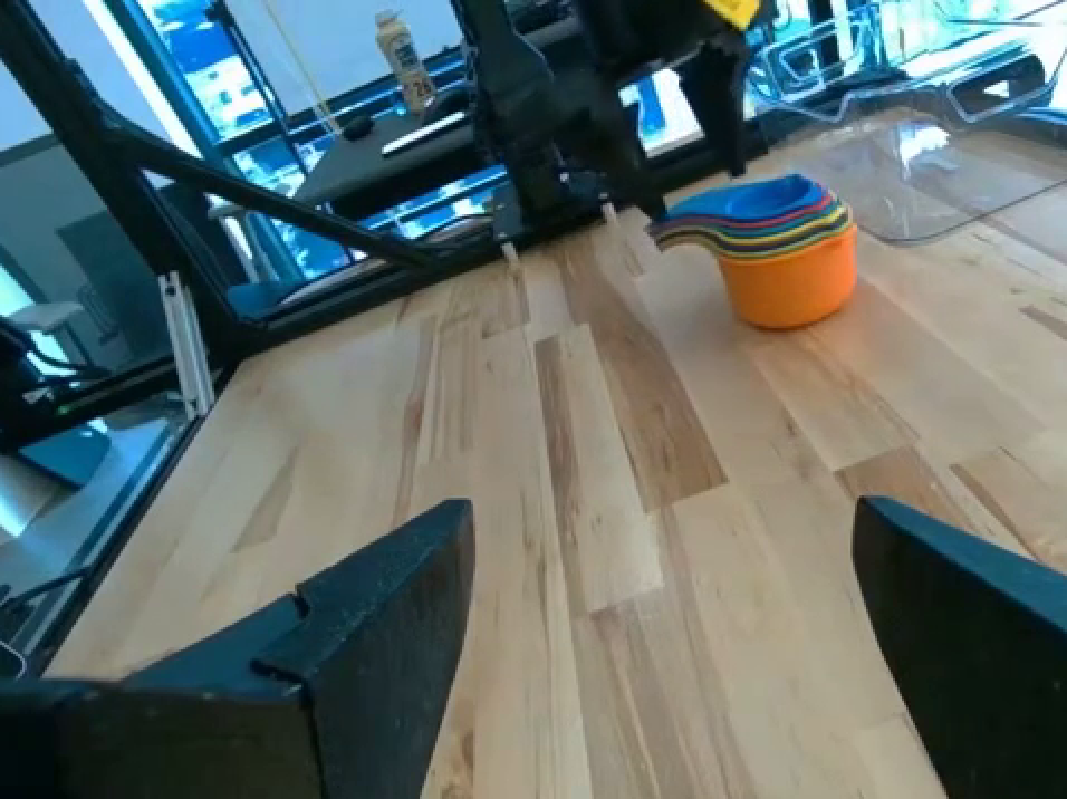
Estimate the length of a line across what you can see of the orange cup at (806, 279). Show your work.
Physical span ≈ 7.6 cm
Endpoints: (730, 299), (856, 267)
Span in pixels = √((856 − 730)² + (299 − 267)²) = 130 px
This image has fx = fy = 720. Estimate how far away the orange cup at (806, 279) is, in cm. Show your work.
Distance from the camera = focal length × physical span ÷ span in pixels = 720 × 7.6 ÷ 130 = 42.1 cm
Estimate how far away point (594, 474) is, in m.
0.40
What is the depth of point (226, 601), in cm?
41.2
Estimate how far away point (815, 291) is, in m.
0.42
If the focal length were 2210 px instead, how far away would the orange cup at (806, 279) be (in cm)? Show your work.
Distance from the camera = focal length × physical span ÷ span in pixels = 2210 × 7.6 ÷ 130 = 129.2 cm
